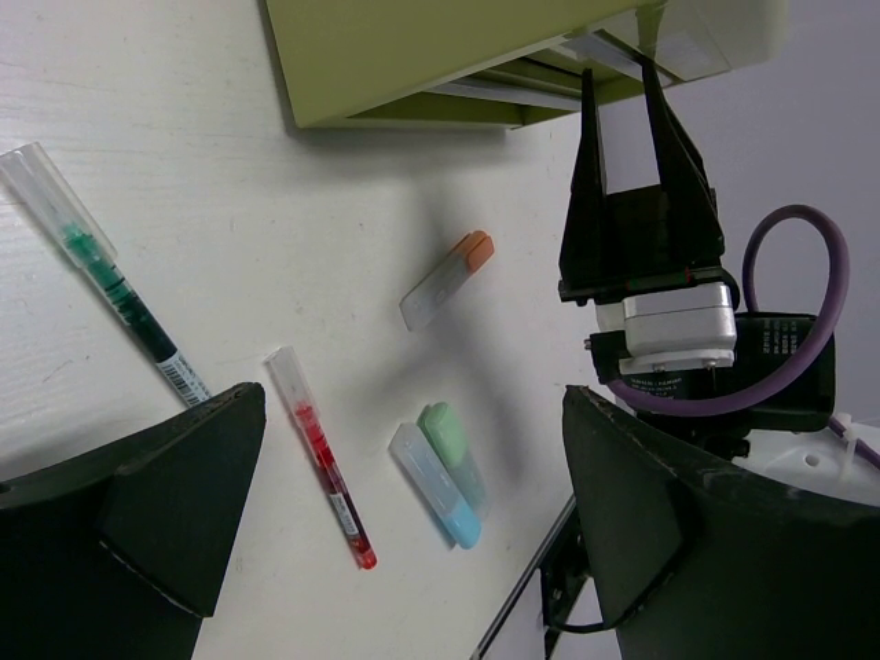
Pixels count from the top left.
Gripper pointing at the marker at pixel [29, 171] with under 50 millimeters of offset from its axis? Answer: No
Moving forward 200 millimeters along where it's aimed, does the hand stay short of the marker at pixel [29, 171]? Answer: No
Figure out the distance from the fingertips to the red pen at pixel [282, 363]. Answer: Approximately 126 millimeters
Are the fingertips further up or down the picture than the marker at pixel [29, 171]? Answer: Down
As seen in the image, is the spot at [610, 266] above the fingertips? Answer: Yes
